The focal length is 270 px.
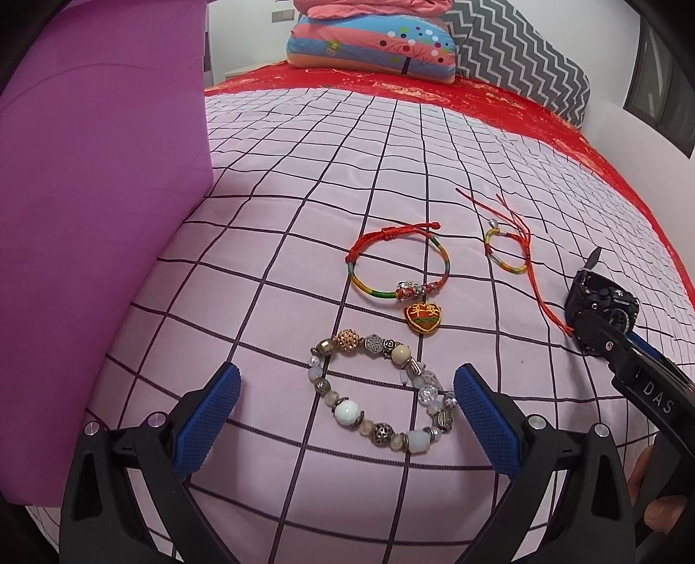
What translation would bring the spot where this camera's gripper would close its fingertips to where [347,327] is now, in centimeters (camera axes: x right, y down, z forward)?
(0.0, -1.5, 0.9)

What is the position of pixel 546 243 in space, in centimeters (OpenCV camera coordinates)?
(19.1, -4.5, 20.2)

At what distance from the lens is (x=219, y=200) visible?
193 millimetres

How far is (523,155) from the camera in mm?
354

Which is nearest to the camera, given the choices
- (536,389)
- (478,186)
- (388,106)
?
(536,389)

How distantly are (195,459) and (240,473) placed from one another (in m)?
0.040

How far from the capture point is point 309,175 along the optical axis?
222mm

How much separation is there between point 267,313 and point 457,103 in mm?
748

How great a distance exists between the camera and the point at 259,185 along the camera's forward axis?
0.207 m

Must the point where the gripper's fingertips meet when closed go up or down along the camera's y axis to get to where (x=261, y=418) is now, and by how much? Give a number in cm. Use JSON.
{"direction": "down", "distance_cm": 2.4}

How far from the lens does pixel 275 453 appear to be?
0.099m

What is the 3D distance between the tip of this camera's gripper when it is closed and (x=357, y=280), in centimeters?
4.6

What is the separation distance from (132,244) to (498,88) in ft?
5.681

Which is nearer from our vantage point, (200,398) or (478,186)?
(200,398)

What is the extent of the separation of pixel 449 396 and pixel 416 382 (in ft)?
0.061

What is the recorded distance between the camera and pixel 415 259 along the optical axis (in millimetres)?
171

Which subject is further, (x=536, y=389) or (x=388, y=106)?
(x=388, y=106)

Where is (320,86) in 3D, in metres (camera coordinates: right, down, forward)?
(-0.068, -0.499, 0.513)

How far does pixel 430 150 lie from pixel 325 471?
13.13 inches

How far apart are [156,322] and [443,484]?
17.4 centimetres

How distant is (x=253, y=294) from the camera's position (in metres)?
0.144

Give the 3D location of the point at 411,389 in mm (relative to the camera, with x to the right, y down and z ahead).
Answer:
(31, 49, 123)

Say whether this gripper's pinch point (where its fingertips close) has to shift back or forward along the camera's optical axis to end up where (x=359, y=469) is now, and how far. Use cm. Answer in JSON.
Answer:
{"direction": "back", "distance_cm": 3.3}

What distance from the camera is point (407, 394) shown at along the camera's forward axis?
0.398 ft

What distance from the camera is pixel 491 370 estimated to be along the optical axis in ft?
0.420

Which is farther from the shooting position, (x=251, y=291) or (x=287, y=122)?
(x=287, y=122)

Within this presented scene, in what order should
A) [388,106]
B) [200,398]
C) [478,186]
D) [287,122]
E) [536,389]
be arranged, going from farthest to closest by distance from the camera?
1. [388,106]
2. [287,122]
3. [478,186]
4. [536,389]
5. [200,398]
